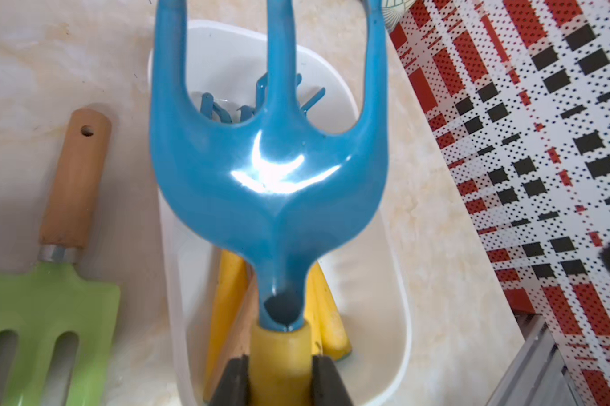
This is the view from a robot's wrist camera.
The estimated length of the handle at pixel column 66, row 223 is 0.080 meters.
